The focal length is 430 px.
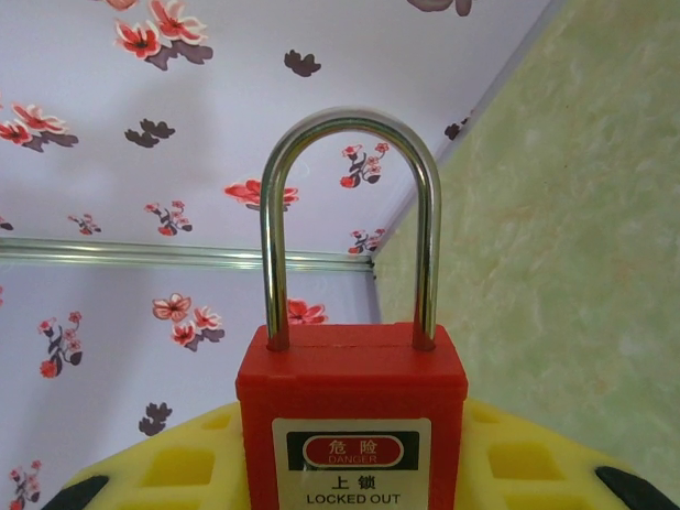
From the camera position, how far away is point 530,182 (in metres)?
0.43

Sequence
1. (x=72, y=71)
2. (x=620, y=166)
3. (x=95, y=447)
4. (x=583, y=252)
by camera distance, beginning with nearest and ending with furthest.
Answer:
1. (x=620, y=166)
2. (x=583, y=252)
3. (x=72, y=71)
4. (x=95, y=447)

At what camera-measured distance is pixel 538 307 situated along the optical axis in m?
0.41

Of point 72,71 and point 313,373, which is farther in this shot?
point 72,71

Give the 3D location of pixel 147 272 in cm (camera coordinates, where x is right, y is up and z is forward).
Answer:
(-37.0, -3.4, 82.5)

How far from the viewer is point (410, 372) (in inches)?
2.81

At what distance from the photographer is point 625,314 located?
1.055 ft

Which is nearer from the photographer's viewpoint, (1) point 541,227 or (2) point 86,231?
(1) point 541,227

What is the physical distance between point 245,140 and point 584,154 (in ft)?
1.37

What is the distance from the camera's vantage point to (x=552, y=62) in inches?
16.00

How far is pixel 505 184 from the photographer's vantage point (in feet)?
1.53

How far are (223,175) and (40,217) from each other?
13.19 inches

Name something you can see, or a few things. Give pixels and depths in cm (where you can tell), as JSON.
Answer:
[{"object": "red padlock", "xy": [350, 399], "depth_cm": 7.1}, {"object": "steel shackle", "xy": [350, 134]}]

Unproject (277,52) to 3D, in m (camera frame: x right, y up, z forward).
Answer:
(-0.069, 0.224, 0.473)

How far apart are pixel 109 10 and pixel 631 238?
51.0 centimetres

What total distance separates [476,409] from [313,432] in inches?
1.29

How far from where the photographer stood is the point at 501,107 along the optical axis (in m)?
0.48

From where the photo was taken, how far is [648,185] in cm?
30.9
